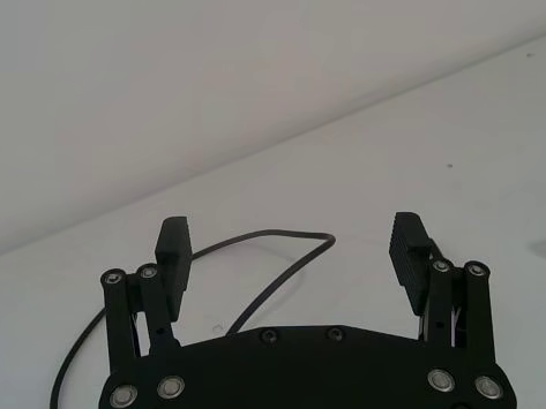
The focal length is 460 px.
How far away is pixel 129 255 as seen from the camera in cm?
45.3

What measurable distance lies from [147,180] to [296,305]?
0.252 metres

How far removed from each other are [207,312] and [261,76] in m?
0.284

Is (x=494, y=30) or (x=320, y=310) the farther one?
(x=494, y=30)

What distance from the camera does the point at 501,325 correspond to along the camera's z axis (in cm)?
31.5

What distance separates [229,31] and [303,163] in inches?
6.52

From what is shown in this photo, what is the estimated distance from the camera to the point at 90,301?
41.7cm

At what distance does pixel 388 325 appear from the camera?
33.3 centimetres

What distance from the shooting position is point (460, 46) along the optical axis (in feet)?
2.053

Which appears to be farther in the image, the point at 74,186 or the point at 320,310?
the point at 74,186

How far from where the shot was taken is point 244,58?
503mm

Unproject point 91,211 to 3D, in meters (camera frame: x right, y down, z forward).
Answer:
(-0.202, 0.008, 0.507)

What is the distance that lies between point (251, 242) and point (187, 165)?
15.1cm

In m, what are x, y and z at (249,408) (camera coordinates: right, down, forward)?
(-0.005, 0.047, 0.105)

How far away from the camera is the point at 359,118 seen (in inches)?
23.46

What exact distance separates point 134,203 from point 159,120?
0.102 m

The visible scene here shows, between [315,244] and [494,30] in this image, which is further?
[494,30]

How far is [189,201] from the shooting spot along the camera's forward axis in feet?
1.670

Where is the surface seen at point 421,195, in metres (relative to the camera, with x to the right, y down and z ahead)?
(0.146, -0.009, 0.445)

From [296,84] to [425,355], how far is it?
18.52 inches

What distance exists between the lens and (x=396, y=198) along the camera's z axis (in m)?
0.448
